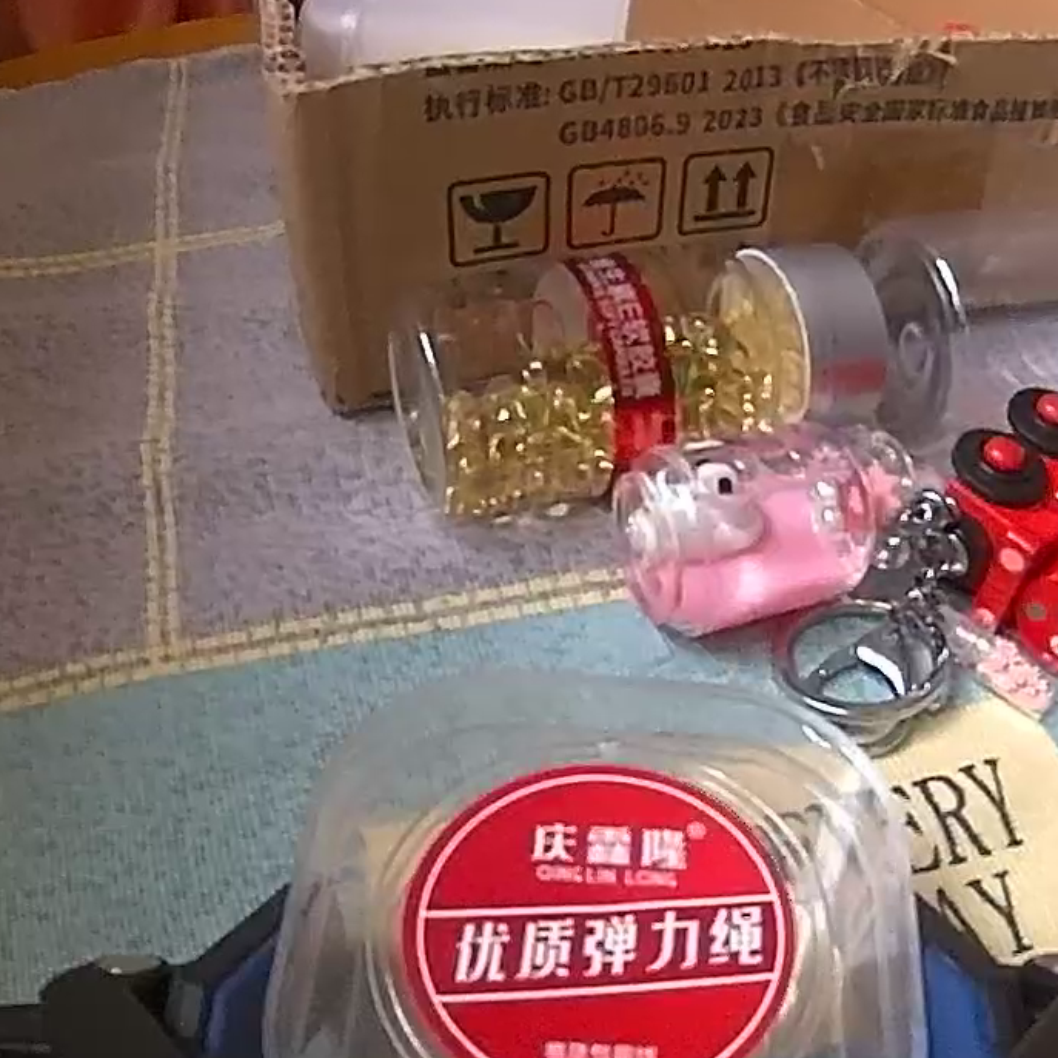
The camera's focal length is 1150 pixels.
Is the measured width of the pink pig keychain bottle below 1 cm?
no
What should the robot do to move the round red label at (x=601, y=926) to where the white container at (x=462, y=10) is? Give the distances along the camera's left/right, up/down and forward/back.
3.5 cm to the left; 18.7 cm up; 13.5 cm forward
Is the round red label sitting left or right of the open cardboard box at (x=770, y=125) in the photo?
left
in the image, relative to the pink pig keychain bottle, is the white container at (x=462, y=10) left or right?
left
Against the round red label as a reference, what is the depth of the pink pig keychain bottle relative to the camera? Answer farther or closer.
farther
